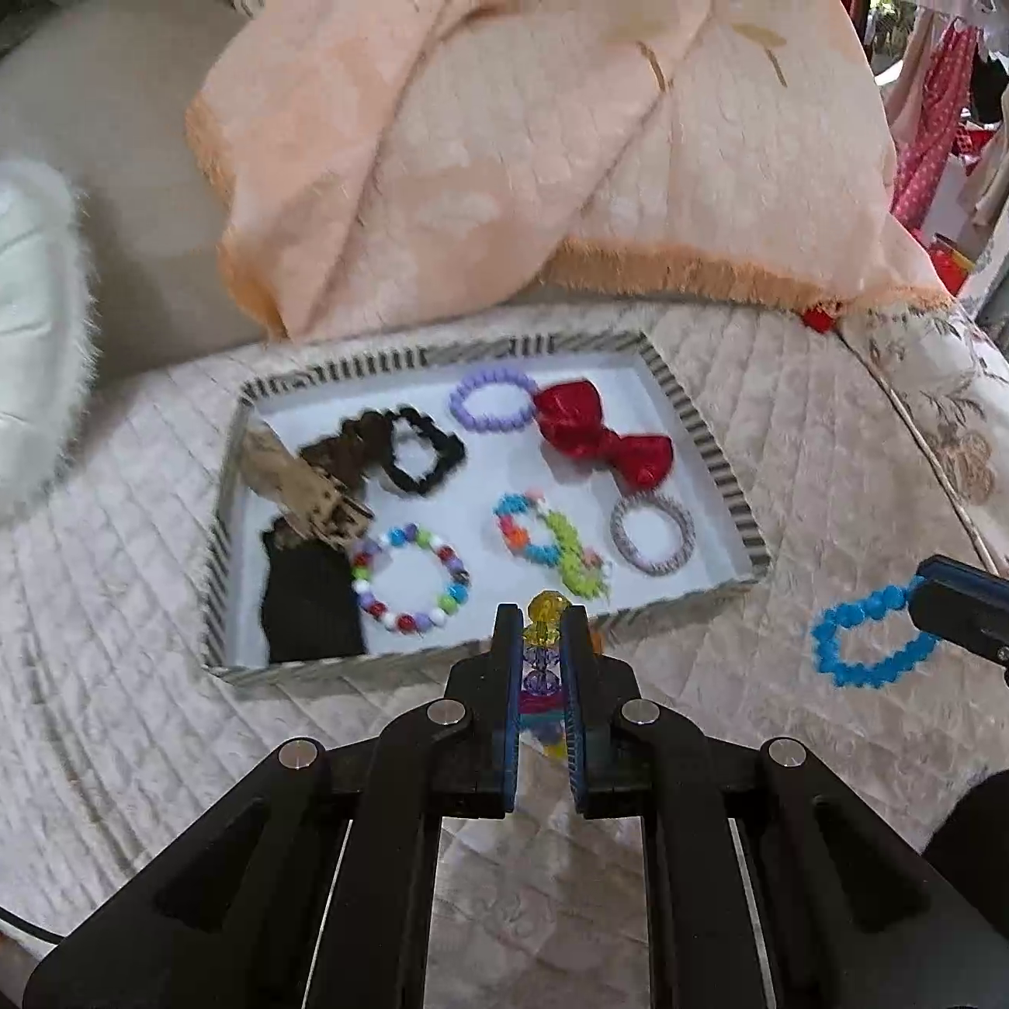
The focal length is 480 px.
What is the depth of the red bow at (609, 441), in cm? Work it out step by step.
Physical size ≈ 10.6 cm
Endpoints: (539, 391), (663, 479)
Size in the image = √((663 - 539)² + (479 - 391)²) = 152 px
Depth = focal length · physical size / size in the image = 480 · 10.6 / 152 = 33.5 cm
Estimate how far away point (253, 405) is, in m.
0.323
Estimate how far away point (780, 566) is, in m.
0.299
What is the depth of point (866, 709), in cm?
23.8
